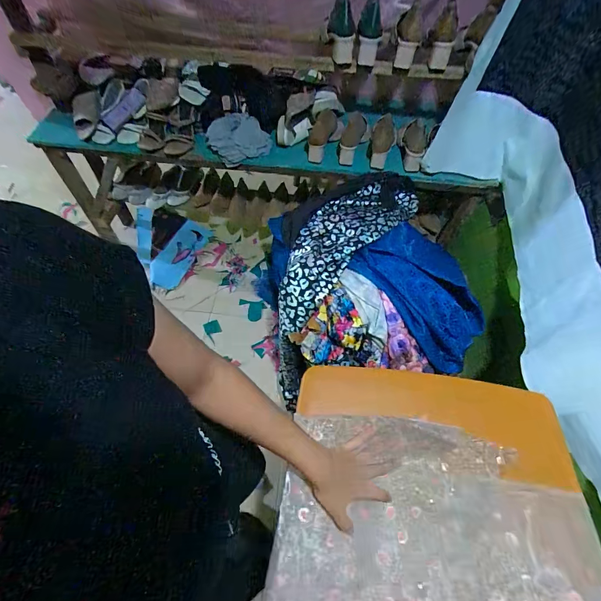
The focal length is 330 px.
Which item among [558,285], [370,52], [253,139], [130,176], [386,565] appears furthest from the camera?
[130,176]

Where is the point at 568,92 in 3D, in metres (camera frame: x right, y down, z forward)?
(0.692, -0.535, 0.850)

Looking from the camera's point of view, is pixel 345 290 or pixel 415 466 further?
pixel 345 290

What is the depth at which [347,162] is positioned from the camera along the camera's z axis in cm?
109.6

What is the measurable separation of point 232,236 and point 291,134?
76.8 cm

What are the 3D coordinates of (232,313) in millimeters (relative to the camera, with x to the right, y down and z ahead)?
(-329, 62, 1584)

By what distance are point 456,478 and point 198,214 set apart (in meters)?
1.664

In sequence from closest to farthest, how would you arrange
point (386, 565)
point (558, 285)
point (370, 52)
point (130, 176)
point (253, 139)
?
point (386, 565)
point (558, 285)
point (370, 52)
point (253, 139)
point (130, 176)

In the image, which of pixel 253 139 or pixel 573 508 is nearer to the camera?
pixel 573 508

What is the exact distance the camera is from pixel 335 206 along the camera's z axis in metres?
1.068

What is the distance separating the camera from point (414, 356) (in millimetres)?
856

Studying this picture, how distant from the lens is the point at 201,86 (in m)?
1.155

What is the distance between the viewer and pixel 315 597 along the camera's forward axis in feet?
1.420

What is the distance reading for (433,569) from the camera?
1.558ft

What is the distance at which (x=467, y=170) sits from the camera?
41.93 inches

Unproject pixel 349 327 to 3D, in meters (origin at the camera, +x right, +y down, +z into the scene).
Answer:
(0.130, 0.071, 0.875)

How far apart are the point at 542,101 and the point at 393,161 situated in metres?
0.411

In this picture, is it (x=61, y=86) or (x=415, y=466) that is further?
(x=61, y=86)

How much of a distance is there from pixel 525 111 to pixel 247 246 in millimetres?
1238

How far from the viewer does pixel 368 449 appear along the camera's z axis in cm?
52.1

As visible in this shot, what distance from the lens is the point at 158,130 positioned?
1.138m

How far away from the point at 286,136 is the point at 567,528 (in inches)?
46.19

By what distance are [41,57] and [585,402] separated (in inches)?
70.47
